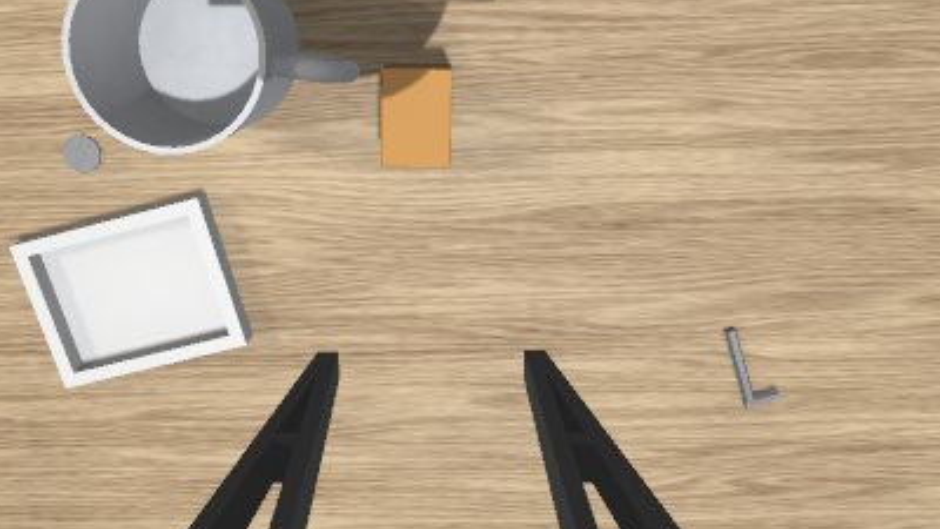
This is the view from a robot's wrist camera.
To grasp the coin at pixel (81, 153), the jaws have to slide left.
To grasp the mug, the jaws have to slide left.
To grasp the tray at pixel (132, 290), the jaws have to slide left.
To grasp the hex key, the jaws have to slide right.
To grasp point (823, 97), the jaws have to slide right.
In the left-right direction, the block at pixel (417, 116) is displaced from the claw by 6 mm to the left.
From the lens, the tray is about 422 mm away.
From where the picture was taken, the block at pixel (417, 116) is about 350 mm away.
